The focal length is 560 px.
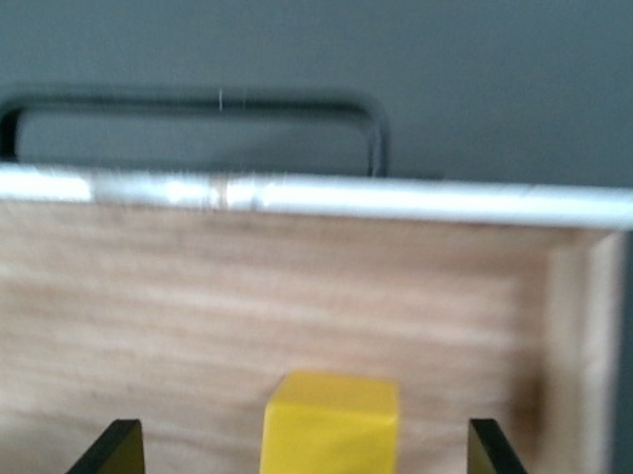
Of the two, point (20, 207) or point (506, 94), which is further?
point (506, 94)

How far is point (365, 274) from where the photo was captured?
0.814ft

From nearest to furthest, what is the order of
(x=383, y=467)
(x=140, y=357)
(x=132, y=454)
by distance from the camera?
(x=132, y=454) < (x=383, y=467) < (x=140, y=357)

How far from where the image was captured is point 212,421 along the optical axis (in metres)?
0.261

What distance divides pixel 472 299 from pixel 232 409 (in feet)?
0.401

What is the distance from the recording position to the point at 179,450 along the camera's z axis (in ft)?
0.866

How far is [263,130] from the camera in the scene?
35.3cm

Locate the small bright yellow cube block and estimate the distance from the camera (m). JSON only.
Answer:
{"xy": [327, 457], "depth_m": 0.184}

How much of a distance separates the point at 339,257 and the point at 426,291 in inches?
1.65

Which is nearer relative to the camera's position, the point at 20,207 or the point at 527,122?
the point at 20,207

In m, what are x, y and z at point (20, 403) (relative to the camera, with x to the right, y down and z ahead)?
(-0.144, 0.081, 0.269)

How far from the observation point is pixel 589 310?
0.205 m

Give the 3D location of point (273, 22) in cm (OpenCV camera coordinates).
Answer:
(-2.6, -13.3, 34.5)

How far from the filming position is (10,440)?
272mm

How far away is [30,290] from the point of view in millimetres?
263

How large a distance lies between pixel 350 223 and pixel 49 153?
0.234m

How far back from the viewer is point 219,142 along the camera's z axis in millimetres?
357

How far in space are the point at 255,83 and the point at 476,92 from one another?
0.451 feet
